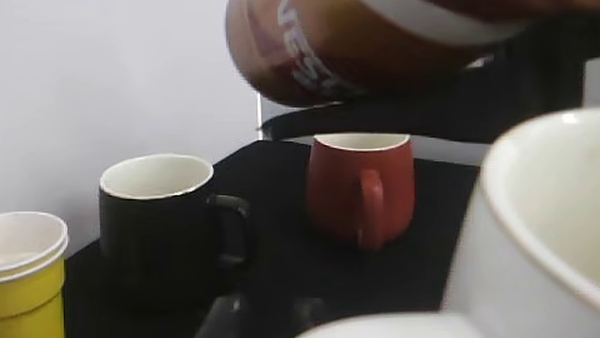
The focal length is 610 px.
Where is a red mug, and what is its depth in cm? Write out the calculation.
Pixel: (361, 184)
Edges: (306, 191), (415, 191)
Apparent size = 415 - 306 = 109 px
Real size: about 9.1 cm
Depth = focal length * real size / apparent size = 610 * 9.1 / 109 = 50.9 cm
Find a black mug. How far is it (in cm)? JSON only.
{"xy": [161, 223], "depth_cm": 41.3}
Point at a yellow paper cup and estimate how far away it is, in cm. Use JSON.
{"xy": [3, 299], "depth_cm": 34.0}
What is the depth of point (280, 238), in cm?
51.9
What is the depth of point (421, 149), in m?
0.69
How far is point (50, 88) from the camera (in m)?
0.47
